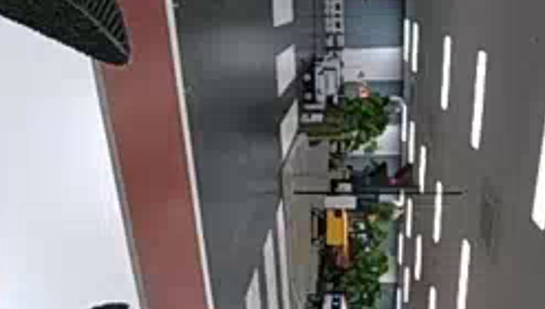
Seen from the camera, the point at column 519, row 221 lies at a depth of 4.49 m.
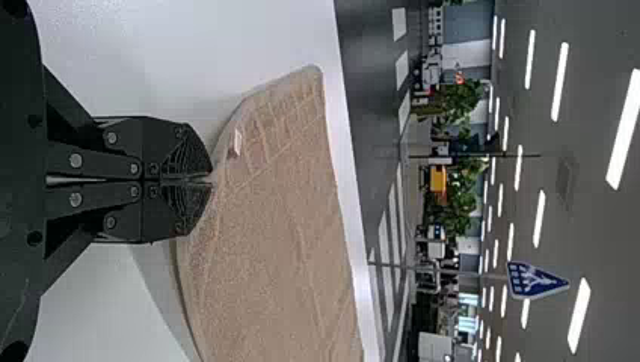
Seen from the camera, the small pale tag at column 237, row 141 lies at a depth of 0.30 m.
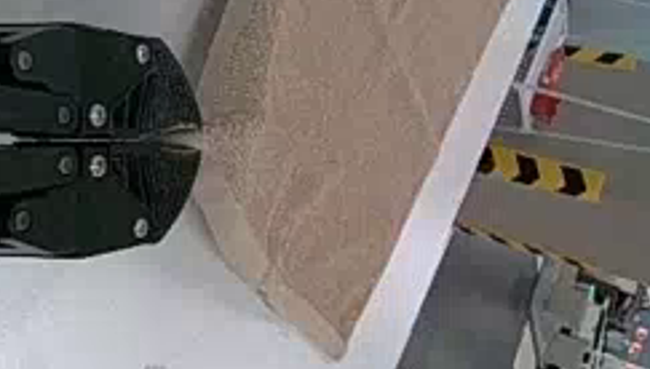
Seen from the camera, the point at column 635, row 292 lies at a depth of 10.01 m.
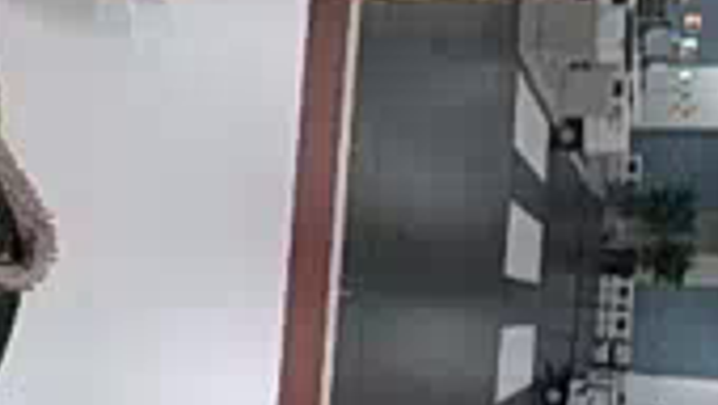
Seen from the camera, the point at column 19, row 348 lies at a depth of 0.37 m.
